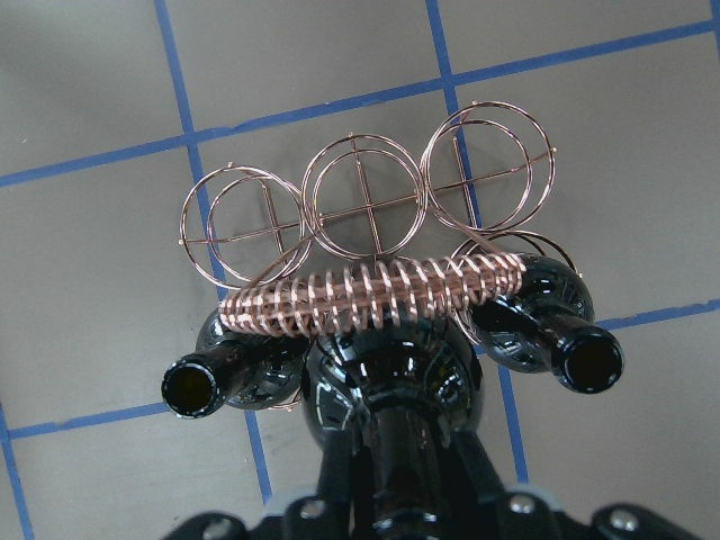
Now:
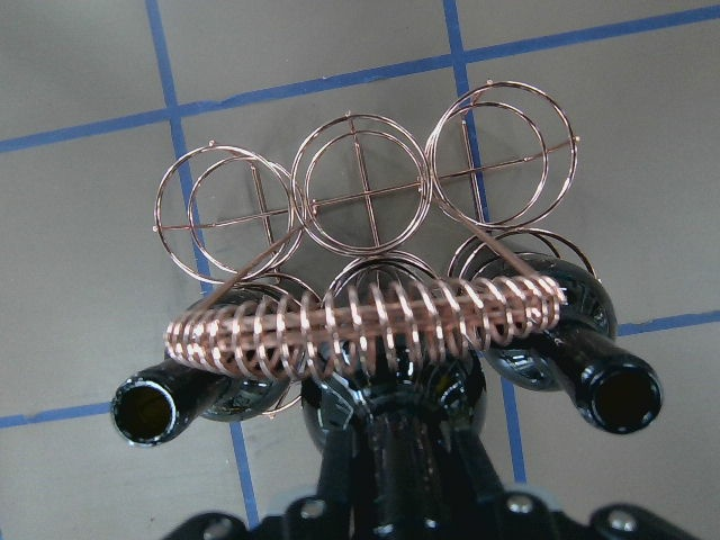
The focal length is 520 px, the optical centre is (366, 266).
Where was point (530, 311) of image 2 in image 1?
[499, 279]
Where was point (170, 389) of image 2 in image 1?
[211, 369]
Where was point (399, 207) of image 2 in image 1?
[399, 218]
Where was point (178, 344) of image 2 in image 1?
[232, 315]
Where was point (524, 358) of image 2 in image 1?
[514, 343]
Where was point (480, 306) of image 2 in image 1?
[460, 275]
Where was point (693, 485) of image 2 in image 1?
[683, 468]
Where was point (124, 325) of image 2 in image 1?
[148, 335]
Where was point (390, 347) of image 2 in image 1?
[395, 308]
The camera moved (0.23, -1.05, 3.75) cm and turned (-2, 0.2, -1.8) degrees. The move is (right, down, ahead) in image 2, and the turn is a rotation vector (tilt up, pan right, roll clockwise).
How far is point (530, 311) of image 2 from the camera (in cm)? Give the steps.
In image 1: (499, 279)
Lens distortion: small
Corrected for the turn = (499, 279) rotated by (2, -0.2, 1.8) degrees = (497, 265)
Parallax in y = 265 - 311 = -46 px
Pixels from centre = 265 - 266 = -1 px
Depth = (focal length * move down - pixels from centre * move ahead) / parallax = (520 * (-1.05) - (-1) * 3.75) / (-46) = (-546 - (-3.75)) / (-46) = -542.25 / (-46) = 11.8 cm
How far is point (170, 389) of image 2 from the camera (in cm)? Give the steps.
In image 1: (211, 369)
Lens distortion: small
Corrected for the turn = (211, 369) rotated by (2, -0.2, 1.8) degrees = (207, 345)
Parallax in y = 345 - 389 = -44 px
Pixels from centre = 345 - 266 = 79 px
Depth = (focal length * move down - pixels from centre * move ahead) / parallax = (520 * (-1.05) - 79 * 3.75) / (-44) = (-546 - 296.25) / (-44) = -842.25 / (-44) = 19.1 cm
